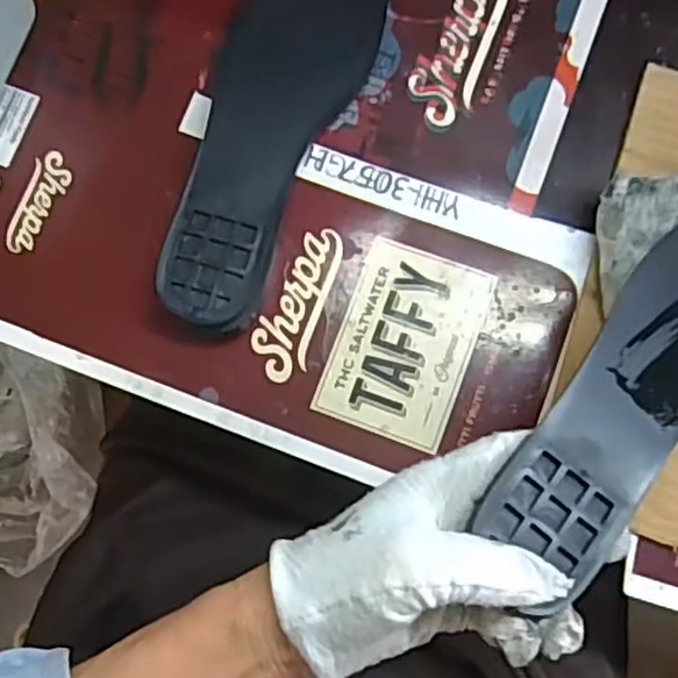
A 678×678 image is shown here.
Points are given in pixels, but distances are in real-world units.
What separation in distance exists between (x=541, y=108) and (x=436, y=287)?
122 mm

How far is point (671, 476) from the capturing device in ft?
1.334

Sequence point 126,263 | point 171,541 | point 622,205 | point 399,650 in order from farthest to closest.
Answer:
point 171,541 > point 126,263 > point 622,205 > point 399,650

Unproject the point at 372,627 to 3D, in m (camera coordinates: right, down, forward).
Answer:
(0.012, 0.105, 0.278)

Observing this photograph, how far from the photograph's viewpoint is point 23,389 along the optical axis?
952 mm

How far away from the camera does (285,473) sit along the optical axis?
0.533 metres

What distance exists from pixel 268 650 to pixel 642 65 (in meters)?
0.378

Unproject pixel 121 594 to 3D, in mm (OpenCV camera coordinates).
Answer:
(-140, 165, 491)

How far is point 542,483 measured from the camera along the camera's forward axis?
31.5cm

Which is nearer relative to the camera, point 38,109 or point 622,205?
point 622,205

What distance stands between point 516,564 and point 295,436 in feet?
0.518

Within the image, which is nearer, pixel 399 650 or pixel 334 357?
pixel 399 650

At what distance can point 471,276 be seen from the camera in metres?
0.429

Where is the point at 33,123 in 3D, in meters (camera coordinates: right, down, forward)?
(-0.177, -0.124, 0.442)

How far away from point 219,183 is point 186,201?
2.0cm

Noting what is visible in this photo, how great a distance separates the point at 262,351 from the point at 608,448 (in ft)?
0.623

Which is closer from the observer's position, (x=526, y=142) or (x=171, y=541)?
(x=526, y=142)

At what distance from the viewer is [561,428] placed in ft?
1.056

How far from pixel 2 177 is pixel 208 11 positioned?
0.154 metres

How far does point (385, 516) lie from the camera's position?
0.294 metres

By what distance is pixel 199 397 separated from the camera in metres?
0.420

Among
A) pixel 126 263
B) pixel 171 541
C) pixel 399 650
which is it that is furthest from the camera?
pixel 171 541

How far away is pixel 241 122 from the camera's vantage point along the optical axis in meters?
0.414
